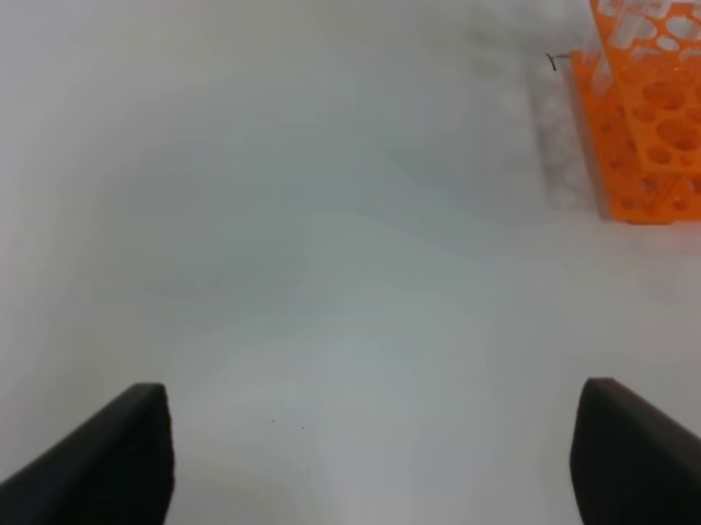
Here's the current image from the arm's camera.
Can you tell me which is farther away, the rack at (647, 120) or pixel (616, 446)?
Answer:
The rack at (647, 120)
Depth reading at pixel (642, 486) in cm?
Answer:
About 9.8 cm
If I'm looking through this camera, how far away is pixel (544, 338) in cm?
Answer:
About 40.0 cm
